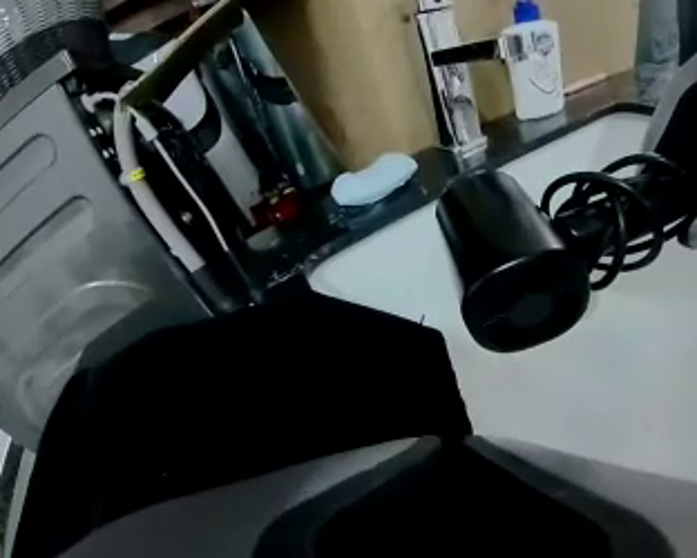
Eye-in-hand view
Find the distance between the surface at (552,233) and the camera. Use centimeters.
14.6

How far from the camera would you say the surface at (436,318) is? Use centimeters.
33.4

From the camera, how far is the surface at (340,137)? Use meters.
0.533

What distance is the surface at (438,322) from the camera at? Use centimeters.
32.8

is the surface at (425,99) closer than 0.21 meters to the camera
no

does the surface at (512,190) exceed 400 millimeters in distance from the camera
no

